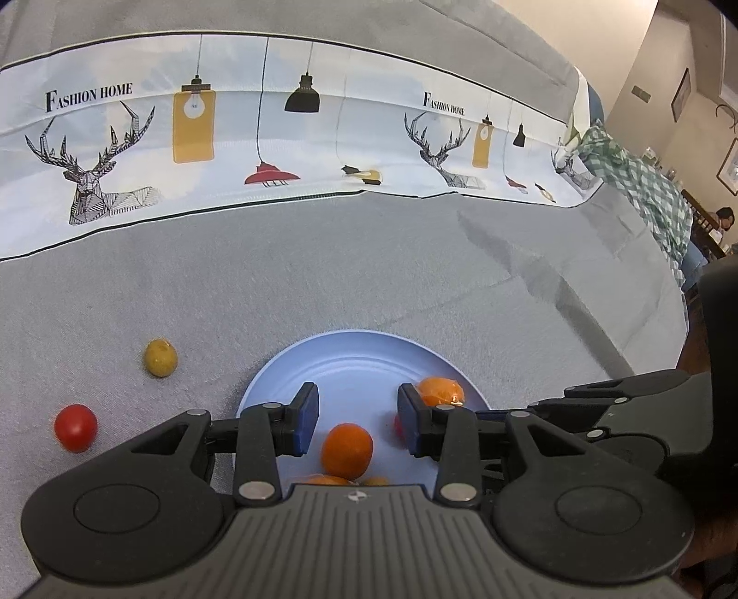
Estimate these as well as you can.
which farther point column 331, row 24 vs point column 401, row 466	point column 331, row 24
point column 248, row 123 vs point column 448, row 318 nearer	point column 448, row 318
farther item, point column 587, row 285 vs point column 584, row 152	point column 584, row 152
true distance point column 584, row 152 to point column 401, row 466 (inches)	47
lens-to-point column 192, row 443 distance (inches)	3
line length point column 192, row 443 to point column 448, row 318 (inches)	13
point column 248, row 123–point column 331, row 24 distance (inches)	8
